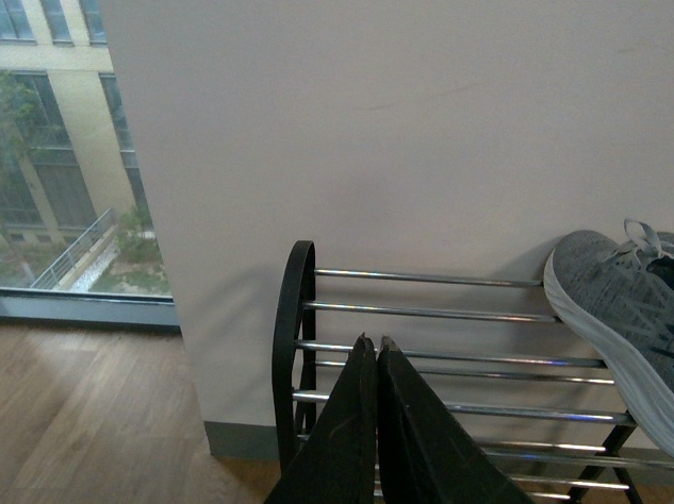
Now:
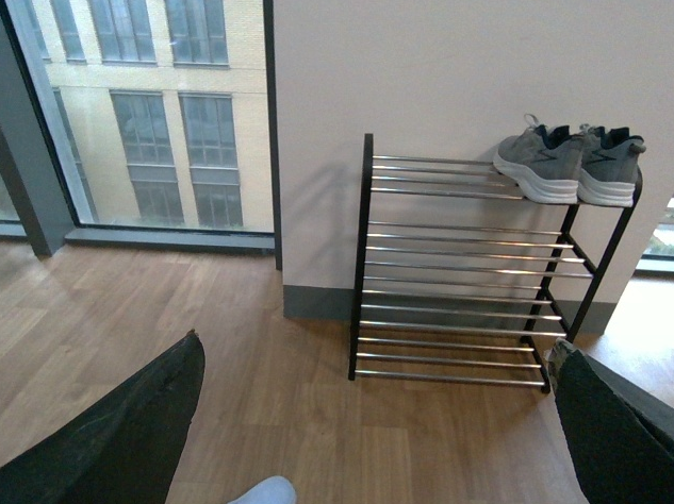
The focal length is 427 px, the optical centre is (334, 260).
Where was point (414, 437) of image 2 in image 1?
hidden
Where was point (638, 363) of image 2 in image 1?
hidden
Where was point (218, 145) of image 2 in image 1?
hidden
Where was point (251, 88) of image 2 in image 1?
hidden
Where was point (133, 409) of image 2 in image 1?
on the gripper
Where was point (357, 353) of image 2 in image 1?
hidden
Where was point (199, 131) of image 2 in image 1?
hidden
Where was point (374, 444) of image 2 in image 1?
hidden
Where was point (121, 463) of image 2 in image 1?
on the gripper
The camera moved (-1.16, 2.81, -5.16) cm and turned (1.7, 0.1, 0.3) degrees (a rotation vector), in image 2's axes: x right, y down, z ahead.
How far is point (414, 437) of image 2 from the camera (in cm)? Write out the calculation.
In image 1: hidden, so can't triangulate
Estimated depth ≈ 83.7 cm
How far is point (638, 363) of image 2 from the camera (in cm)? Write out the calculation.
In image 1: hidden, so can't triangulate
Estimated depth ≈ 101.1 cm
